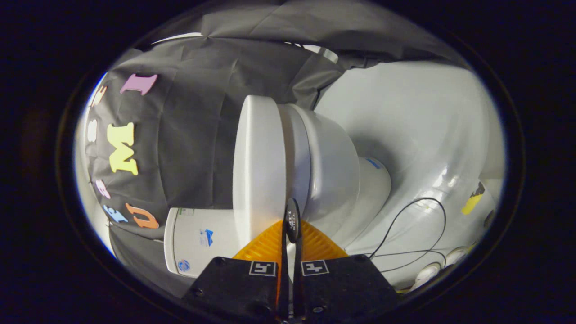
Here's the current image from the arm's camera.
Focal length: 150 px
<question>Estimate the camera's range to the surface at column 317, row 83.</question>
<answer>About 29.6 in from the camera.</answer>
<question>When you look at this picture and think about how far things are from the camera, which would you say is nearer, the lid seen at column 258, row 171 or the surface at column 218, row 79?</question>
<answer>The nearer one is the lid seen at column 258, row 171.</answer>
<question>closer to camera: the surface at column 194, row 117 or the surface at column 390, row 245?</question>
<answer>The surface at column 390, row 245 is nearer.</answer>
